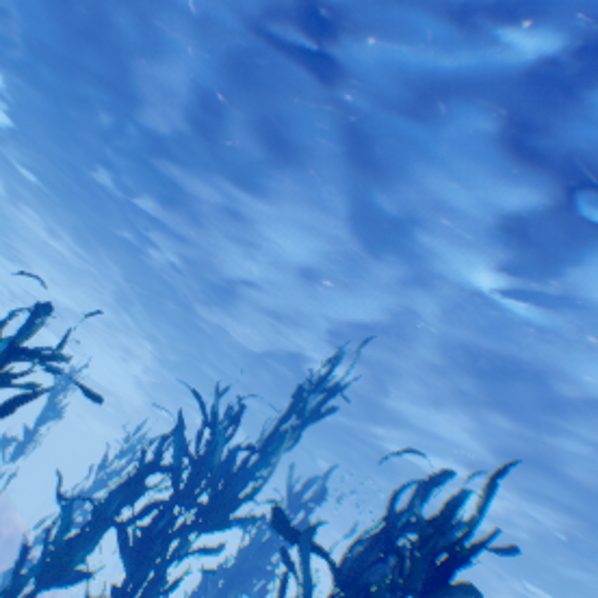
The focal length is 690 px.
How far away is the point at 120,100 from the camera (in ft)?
42.1

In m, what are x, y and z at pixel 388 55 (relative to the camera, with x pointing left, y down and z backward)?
(-0.99, -2.97, -8.87)

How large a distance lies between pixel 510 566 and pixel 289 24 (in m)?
18.2

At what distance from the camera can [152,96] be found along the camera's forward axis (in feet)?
39.9

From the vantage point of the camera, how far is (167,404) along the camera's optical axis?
31.1m

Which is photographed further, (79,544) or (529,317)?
(529,317)

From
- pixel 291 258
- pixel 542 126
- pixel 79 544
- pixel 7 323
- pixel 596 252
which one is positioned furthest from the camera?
pixel 7 323

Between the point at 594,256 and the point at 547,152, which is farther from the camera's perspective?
the point at 594,256

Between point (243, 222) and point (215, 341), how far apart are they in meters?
7.34

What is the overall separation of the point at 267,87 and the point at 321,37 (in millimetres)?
1510

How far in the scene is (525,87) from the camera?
27.3 ft

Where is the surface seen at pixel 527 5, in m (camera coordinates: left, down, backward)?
(-2.17, -2.93, -7.53)

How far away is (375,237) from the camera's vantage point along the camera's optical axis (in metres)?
12.1

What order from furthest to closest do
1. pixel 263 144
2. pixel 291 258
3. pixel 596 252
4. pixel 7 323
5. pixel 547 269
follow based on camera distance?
pixel 7 323 > pixel 291 258 > pixel 263 144 > pixel 547 269 > pixel 596 252

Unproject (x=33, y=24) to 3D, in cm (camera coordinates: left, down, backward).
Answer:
(500, -513, -1232)

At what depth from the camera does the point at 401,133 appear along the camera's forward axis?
983cm

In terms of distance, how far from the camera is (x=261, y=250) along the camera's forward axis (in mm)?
14589

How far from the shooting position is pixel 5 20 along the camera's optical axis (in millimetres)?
12699

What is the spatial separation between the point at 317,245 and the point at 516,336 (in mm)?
3714

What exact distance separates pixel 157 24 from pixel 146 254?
849 cm

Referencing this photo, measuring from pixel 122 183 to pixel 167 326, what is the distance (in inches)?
292

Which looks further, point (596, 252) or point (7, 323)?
point (7, 323)

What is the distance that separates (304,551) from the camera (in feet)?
18.3
